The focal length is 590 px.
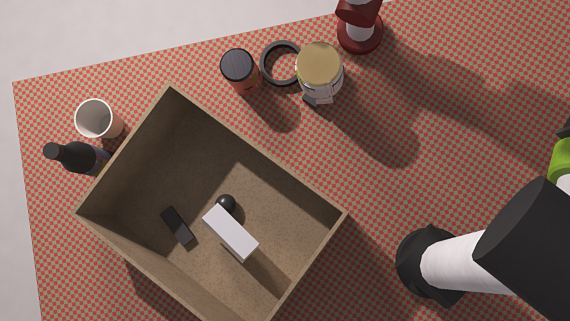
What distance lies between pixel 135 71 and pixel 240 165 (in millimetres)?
306

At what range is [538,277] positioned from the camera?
1.667 feet

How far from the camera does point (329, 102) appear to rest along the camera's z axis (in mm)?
1153

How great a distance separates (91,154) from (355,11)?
0.55 m

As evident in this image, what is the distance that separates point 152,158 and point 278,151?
264mm

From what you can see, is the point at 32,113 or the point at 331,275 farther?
the point at 32,113

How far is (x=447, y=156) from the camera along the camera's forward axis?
3.830ft

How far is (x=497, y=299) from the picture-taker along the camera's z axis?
44.42 inches

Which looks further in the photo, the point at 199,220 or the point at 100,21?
the point at 100,21

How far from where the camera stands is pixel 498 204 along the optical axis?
45.15 inches

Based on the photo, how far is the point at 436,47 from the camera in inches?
46.99

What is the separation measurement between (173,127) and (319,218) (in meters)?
0.35

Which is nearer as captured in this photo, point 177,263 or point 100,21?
point 177,263

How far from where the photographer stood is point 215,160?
3.984 feet

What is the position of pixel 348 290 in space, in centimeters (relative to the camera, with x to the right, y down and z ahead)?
(12.6, 25.5, 116.0)

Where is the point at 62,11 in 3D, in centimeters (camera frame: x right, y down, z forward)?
(-80.6, -53.9, 213.9)

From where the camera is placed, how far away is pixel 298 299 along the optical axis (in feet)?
3.83

